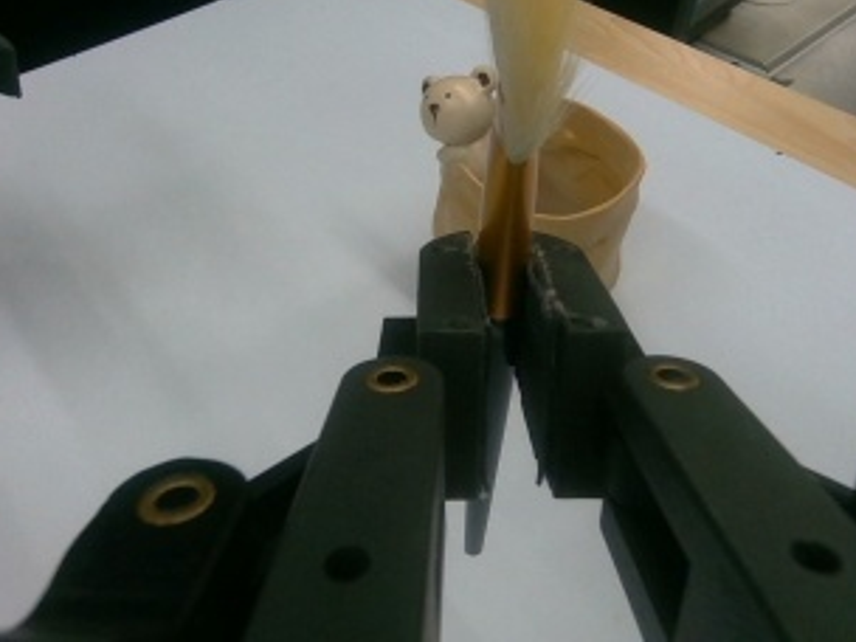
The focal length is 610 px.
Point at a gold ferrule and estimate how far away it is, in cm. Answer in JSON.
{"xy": [508, 190], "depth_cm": 9.5}
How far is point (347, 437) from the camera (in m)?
0.064
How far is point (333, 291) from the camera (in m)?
0.293
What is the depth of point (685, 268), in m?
0.296
